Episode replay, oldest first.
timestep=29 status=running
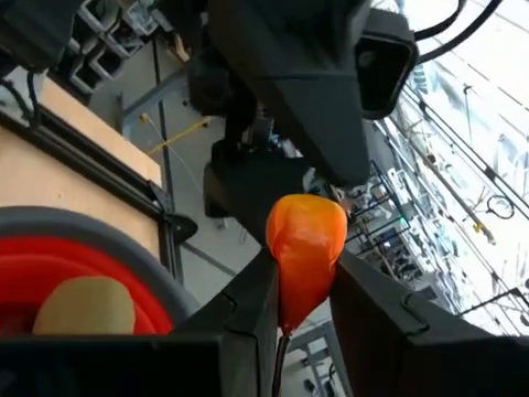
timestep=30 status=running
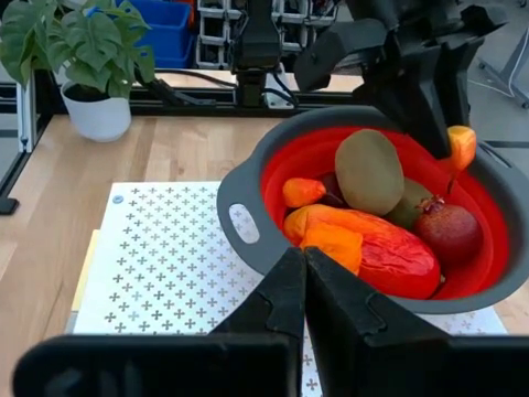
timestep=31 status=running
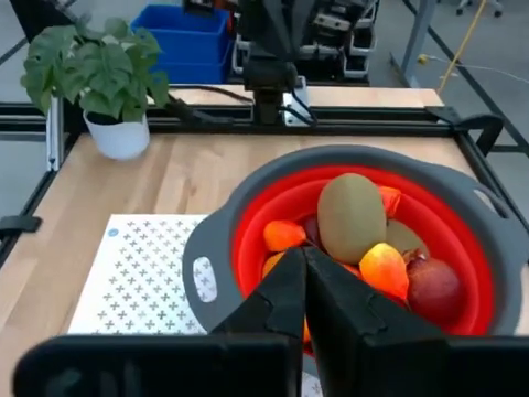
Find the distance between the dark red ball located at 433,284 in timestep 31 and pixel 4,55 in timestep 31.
Approx. 3.57 m

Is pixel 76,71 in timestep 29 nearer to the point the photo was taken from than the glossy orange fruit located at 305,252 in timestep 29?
Nope

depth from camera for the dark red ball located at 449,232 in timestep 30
Approx. 0.25 m

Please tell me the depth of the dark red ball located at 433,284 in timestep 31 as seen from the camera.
Approx. 0.24 m

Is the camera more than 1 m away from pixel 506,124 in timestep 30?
Yep

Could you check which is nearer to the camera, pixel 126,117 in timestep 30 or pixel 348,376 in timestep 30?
Pixel 348,376 in timestep 30

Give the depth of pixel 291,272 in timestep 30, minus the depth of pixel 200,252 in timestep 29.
-2.63 m

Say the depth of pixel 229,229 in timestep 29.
Approx. 3.48 m

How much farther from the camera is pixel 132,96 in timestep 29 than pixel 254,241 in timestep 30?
2.59 m

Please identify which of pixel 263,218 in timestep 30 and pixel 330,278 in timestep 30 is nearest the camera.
Pixel 330,278 in timestep 30

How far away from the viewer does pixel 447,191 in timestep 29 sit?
Approx. 4.66 m

